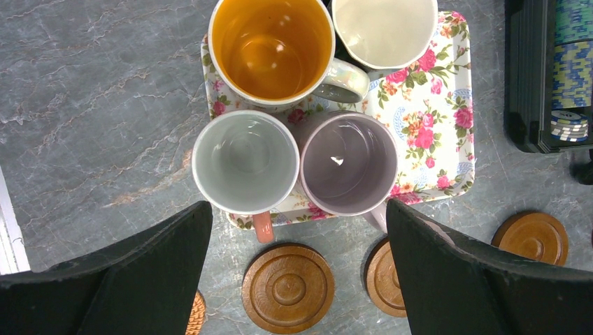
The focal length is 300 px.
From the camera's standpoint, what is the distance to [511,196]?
393mm

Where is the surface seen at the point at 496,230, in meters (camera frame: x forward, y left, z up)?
(0.396, -0.257, -0.082)

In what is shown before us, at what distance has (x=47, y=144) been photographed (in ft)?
0.994

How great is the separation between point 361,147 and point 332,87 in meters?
0.099

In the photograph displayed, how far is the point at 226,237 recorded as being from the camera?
0.342 metres

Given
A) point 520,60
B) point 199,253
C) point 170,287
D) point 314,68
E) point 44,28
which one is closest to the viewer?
point 170,287

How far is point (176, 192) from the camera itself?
0.328 metres

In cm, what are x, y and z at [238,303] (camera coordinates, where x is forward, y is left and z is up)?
(35.4, 7.4, -16.0)

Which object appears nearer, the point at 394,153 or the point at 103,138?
the point at 394,153

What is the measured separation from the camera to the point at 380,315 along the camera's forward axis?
0.385 meters

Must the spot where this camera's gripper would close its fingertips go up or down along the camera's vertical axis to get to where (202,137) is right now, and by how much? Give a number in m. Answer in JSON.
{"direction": "up", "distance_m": 0.042}

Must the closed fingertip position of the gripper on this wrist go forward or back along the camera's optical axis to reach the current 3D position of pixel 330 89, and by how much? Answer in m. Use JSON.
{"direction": "forward", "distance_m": 0.099}

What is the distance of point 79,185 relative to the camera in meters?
0.312

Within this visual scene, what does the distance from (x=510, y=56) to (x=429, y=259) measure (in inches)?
14.74

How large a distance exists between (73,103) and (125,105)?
0.161ft

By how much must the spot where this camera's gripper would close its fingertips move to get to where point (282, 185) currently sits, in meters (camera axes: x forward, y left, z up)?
(0.100, 0.013, 0.005)

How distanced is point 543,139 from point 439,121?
0.109 m

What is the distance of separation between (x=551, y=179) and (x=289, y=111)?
0.361 metres

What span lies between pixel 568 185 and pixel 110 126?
57.1 centimetres

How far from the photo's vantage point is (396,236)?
13.2cm

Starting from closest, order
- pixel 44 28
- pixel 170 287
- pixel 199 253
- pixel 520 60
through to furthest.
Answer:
pixel 170 287, pixel 199 253, pixel 44 28, pixel 520 60

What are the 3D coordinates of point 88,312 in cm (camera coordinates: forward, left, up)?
(6.2, 4.4, -3.0)

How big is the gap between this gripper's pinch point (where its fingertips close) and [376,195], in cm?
13.9

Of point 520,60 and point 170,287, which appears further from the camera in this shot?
point 520,60

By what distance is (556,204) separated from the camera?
1.332ft

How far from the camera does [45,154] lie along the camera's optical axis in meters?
0.304

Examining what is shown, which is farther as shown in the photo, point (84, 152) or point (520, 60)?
point (520, 60)
